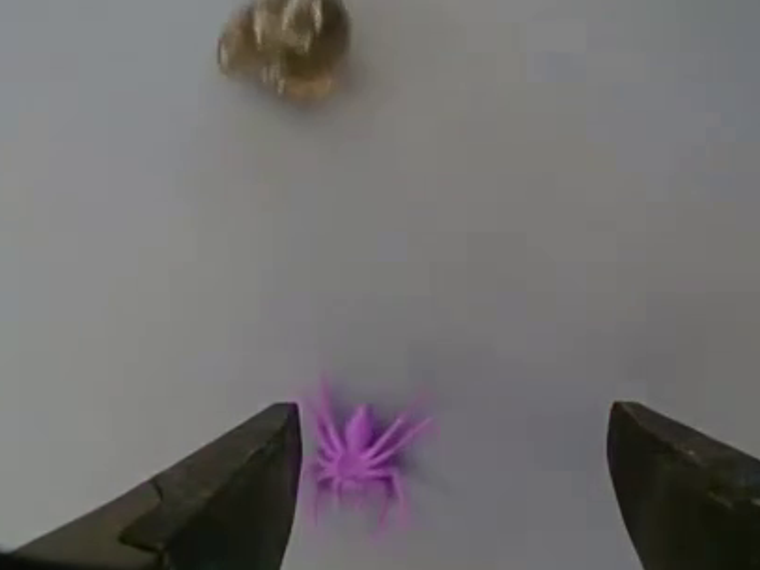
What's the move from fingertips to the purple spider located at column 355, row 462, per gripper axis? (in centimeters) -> left 2.0, down 1.5, forward 1.2
